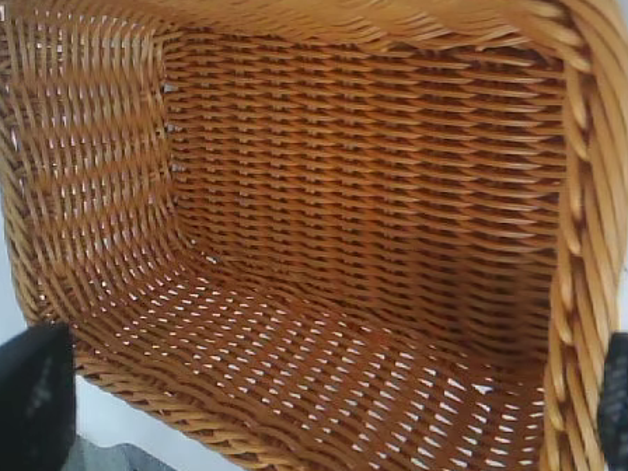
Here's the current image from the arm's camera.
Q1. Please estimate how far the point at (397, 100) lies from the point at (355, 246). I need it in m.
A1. 0.069 m

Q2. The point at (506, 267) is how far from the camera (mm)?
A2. 270 mm

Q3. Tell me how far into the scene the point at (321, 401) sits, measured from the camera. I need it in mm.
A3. 287 mm

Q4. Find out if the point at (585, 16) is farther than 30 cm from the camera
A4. No

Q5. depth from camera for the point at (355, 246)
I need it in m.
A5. 0.315 m

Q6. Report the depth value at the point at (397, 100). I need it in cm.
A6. 28.0 cm

